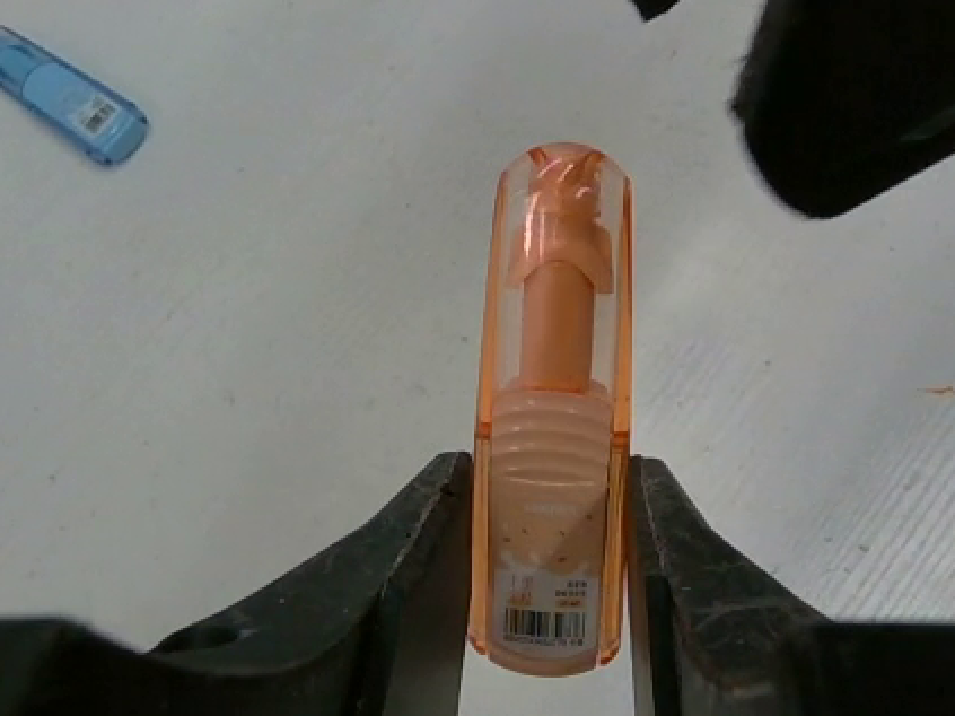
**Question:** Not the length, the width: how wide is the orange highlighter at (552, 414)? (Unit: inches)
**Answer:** 0.9 inches wide.

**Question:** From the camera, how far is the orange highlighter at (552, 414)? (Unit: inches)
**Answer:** 5.3 inches from the camera.

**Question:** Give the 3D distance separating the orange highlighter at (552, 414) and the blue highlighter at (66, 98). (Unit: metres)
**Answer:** Around 0.312 metres, point to point.

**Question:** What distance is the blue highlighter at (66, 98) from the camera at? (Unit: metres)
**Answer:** 0.346 metres from the camera.

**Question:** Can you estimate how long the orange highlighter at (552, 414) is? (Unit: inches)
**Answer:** I'd say 3.3 inches.

